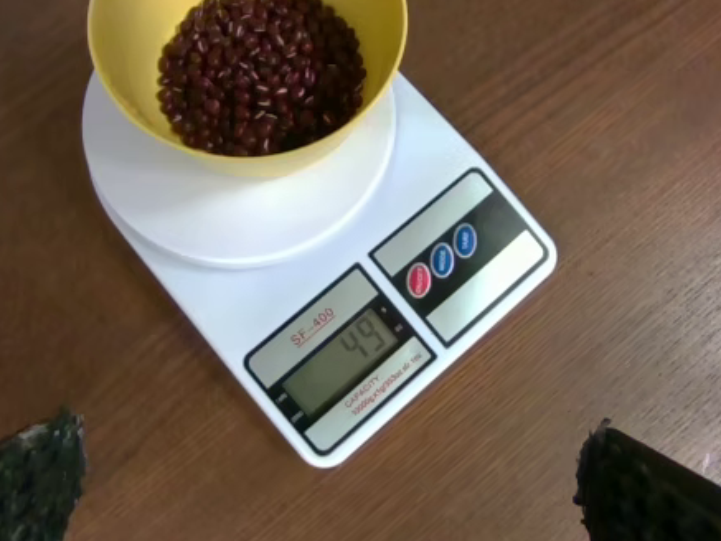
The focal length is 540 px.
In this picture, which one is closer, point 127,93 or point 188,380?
point 127,93

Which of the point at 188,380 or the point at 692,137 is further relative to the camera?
the point at 692,137

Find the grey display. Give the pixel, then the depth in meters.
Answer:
(357, 353), 0.239 meters

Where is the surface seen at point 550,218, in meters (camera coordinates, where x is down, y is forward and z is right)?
(-0.026, 0.276, 0.096)

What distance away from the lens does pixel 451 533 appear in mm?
243

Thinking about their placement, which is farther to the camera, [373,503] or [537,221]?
[537,221]

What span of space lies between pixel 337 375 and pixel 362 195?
0.263 ft

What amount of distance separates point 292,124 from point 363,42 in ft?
0.17

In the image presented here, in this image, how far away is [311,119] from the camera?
0.23 m

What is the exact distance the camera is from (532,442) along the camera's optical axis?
0.25m

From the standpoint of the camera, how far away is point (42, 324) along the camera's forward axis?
9.93 inches

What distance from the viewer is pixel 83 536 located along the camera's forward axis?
0.23 m

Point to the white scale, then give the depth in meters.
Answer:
[225,213], 0.231 meters

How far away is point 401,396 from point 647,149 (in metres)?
0.19

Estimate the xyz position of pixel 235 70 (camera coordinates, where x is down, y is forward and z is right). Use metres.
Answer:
(-0.086, 0.228, -0.054)

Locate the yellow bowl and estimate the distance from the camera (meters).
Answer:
(373, 32), 0.226 meters

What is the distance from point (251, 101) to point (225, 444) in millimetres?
154

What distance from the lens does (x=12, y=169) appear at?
267mm

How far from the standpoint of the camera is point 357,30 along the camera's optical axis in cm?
23.8

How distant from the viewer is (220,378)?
0.25 metres
